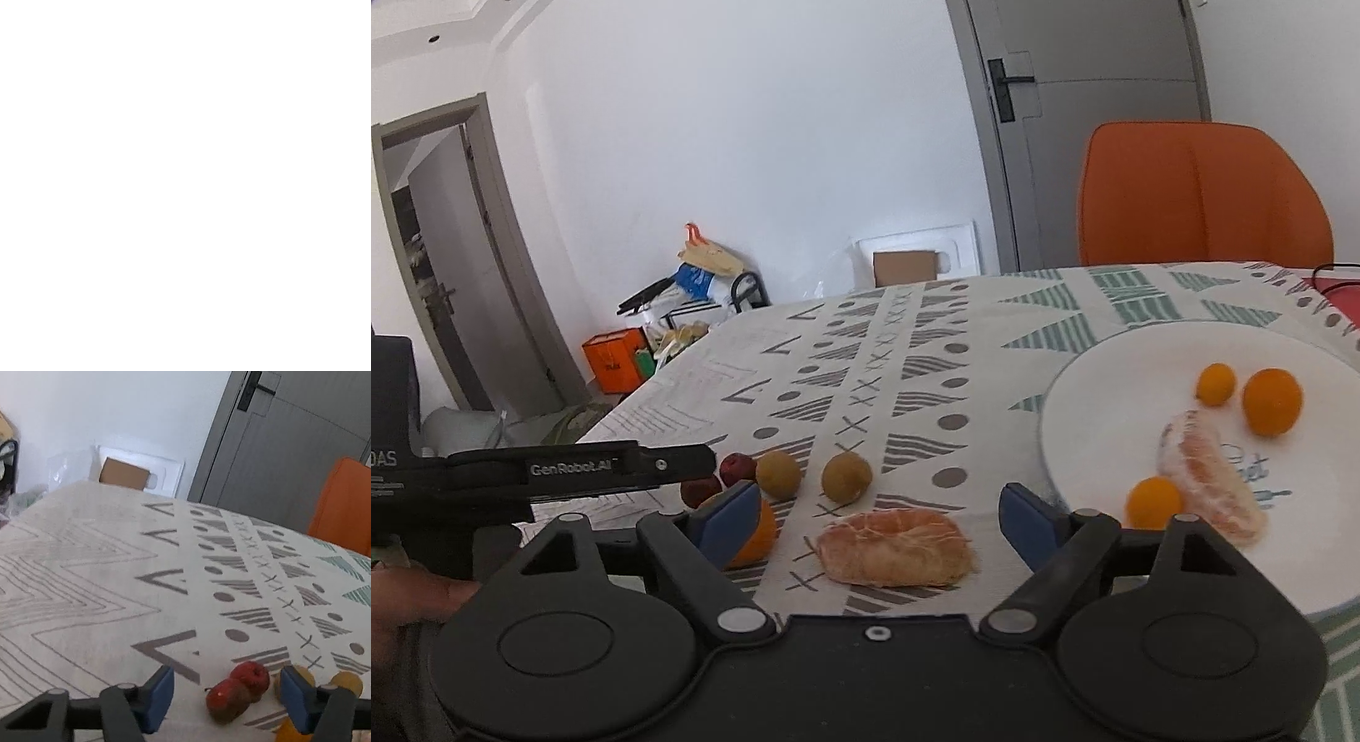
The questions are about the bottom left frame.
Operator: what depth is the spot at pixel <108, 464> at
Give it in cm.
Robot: 155
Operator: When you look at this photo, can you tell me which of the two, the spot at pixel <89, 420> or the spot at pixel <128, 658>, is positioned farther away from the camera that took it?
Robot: spot at pixel <89, 420>
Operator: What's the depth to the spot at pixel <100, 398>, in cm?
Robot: 143
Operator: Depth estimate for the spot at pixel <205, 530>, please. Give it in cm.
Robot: 38
